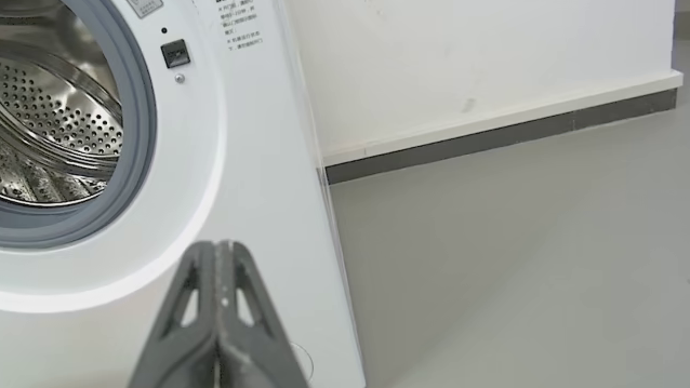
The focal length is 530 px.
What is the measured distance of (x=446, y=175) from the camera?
3.733 feet

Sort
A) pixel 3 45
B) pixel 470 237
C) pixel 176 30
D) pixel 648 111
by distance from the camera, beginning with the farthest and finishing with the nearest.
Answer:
pixel 648 111
pixel 470 237
pixel 3 45
pixel 176 30

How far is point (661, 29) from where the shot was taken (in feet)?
3.600

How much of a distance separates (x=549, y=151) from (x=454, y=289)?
418 mm

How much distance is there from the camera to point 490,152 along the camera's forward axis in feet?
3.866

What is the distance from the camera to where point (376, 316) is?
0.825m

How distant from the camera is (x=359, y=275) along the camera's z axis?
91.1 cm

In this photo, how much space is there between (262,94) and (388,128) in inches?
26.69

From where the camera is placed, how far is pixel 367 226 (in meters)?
1.032

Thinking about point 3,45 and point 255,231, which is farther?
point 3,45

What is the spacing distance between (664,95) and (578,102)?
0.522 feet

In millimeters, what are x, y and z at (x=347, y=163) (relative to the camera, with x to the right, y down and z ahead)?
(1, -64, 1150)

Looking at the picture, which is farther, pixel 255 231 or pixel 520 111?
pixel 520 111

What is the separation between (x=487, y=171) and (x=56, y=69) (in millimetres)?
811

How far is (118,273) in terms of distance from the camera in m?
0.563

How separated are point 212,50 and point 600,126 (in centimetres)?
94.0

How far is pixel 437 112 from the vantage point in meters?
1.126

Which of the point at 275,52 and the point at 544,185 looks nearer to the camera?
the point at 275,52

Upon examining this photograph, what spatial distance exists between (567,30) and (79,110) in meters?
0.870

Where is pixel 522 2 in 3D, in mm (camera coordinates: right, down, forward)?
(298, -332, 1044)

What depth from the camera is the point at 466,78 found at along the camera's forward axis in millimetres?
1098

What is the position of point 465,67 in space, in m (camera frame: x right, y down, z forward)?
(0.213, -0.234, 1.087)

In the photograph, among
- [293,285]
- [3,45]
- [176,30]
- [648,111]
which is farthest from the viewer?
[648,111]
